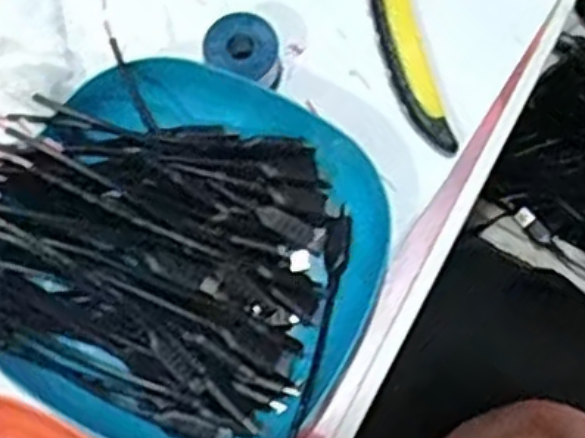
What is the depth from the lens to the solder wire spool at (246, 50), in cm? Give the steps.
Edge pixels: (202, 50), (280, 50)
Real size across the line of sight ≈ 3.2 cm
Apparent size = 280 - 202 = 78 px
Focal length ≈ 910 px
Distance = focal length * real size / apparent size = 910 * 3.2 / 78 = 37.3 cm
